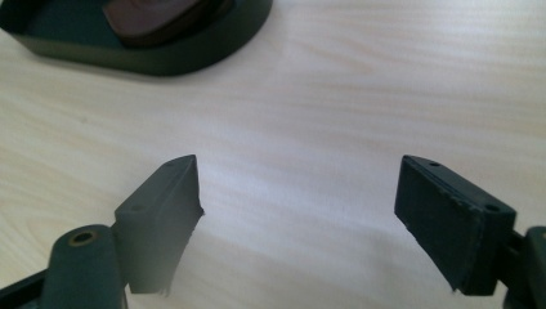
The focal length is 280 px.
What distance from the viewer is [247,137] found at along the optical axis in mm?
179

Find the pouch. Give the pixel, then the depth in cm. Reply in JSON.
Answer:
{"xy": [155, 13], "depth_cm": 21.6}

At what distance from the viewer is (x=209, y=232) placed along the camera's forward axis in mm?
156

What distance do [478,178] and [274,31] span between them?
0.552 ft

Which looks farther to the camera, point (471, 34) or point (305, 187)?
point (471, 34)

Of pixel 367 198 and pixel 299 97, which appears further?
pixel 299 97

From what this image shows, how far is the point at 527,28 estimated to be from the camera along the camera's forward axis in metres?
0.170

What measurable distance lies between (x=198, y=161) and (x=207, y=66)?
0.267 feet

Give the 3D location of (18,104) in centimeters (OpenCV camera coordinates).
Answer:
(-22.8, -4.5, 24.9)

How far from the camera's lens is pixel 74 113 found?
0.227 m

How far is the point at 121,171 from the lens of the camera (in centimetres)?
18.8

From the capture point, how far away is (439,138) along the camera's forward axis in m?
0.151

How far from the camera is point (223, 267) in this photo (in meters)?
0.145

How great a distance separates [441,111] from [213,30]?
6.06 inches

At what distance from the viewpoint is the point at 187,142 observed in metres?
0.188

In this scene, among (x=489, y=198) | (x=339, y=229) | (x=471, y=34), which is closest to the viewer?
(x=489, y=198)

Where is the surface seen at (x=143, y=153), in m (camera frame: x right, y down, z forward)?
(-0.088, -0.001, 0.191)

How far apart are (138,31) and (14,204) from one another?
0.152 m
